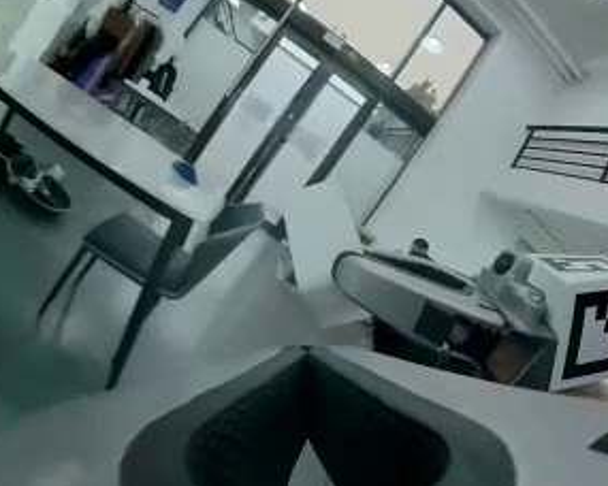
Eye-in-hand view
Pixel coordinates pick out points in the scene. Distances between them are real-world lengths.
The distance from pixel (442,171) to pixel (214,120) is 10.2 ft.
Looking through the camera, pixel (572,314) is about 0.5 ft away.
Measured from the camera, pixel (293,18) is 11.3 ft away.
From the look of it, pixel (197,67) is 11.4 ft from the camera.
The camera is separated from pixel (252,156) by 13.0 ft.
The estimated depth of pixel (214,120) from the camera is 12.2 ft.
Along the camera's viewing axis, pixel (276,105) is 12.5 ft out.
